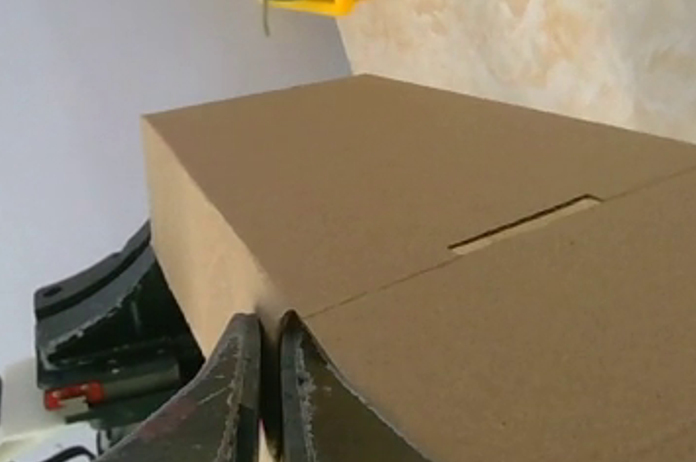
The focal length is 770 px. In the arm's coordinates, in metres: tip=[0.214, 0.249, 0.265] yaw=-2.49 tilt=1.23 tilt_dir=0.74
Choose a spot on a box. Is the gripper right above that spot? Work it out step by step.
Box: at (577, 304)
Spot straight below the gripper: (665, 204)
Error right in the image ≈ 0.024 m (as if seen from straight overhead; perspective puts the point's pixel left of the landing spot)
Error up in the image ≈ 0.023 m (as if seen from straight overhead; perspective puts the point's pixel below the landing spot)
Image right, in the arm's axes = (cos(yaw), sin(yaw)) = (cos(-2.49), sin(-2.49)) = (-0.795, -0.606)
Image up, in the arm's axes = (-sin(yaw), cos(yaw)) = (0.606, -0.795)
Move = error right * image right + error up * image up = 0.024 * (-0.795, -0.606) + 0.023 * (0.606, -0.795) = (-0.005, -0.033) m
Goal = tip + move = (0.214, 0.249) + (-0.005, -0.033) = (0.209, 0.216) m
Length of the move = sqrt((-0.005)^2 + (-0.033)^2) = 0.033 m
Lined up (within 0.02 m)? 0.033 >= 0.02, so no
